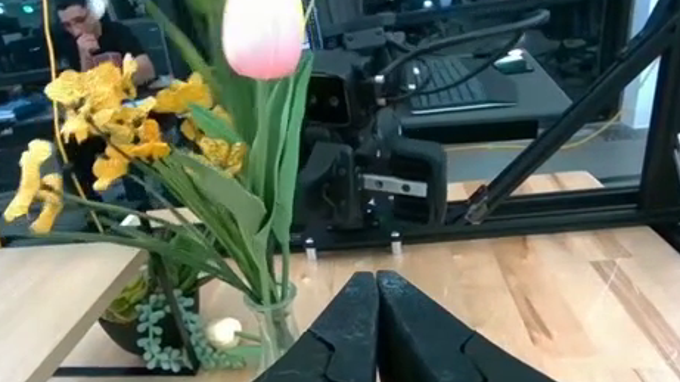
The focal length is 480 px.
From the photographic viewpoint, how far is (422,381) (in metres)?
0.066

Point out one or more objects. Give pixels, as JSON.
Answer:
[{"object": "pink tulip", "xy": [263, 9]}]

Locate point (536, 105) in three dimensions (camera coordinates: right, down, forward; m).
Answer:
(0.340, -0.148, 0.856)

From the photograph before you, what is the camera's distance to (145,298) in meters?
0.430

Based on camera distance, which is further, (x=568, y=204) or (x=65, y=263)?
(x=568, y=204)

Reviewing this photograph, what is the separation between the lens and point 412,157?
331 millimetres

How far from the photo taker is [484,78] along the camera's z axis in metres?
1.018

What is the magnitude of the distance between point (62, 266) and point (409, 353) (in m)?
0.355

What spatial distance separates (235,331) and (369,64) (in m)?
0.280

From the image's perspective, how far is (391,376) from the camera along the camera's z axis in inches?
3.30

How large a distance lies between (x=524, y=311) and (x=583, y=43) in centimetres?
327.2

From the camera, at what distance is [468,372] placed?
0.062 metres

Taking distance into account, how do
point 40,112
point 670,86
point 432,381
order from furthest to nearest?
point 40,112
point 670,86
point 432,381

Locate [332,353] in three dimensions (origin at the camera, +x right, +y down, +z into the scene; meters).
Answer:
(-0.001, 0.023, 0.066)

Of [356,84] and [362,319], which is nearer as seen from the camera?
[362,319]

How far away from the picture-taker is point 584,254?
54.4cm

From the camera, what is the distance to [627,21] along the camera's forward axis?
307.4 centimetres

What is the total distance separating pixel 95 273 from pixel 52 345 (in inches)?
3.07
